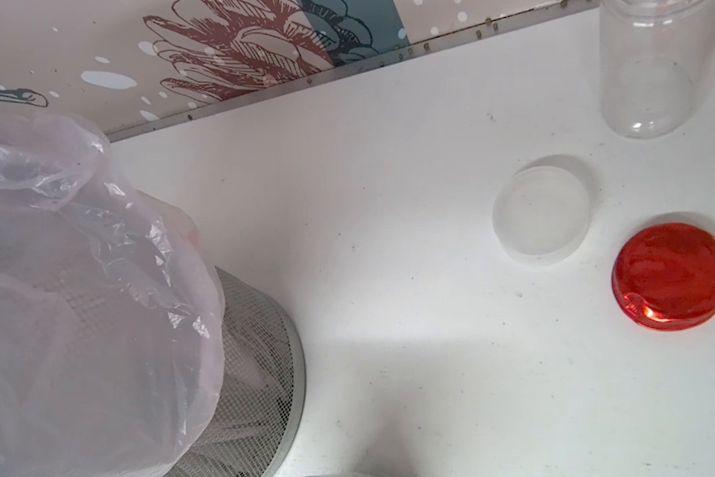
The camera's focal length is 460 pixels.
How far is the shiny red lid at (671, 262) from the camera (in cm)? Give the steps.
Actual size ≈ 6.4 cm
Edges: (671, 223), (671, 331)
Apparent size = 331 - 223 = 108 px
Depth = focal length · actual size / apparent size = 460 · 6.4 / 108 = 27.3 cm
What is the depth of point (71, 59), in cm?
52.4
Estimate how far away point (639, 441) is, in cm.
27.9
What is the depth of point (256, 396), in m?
0.331
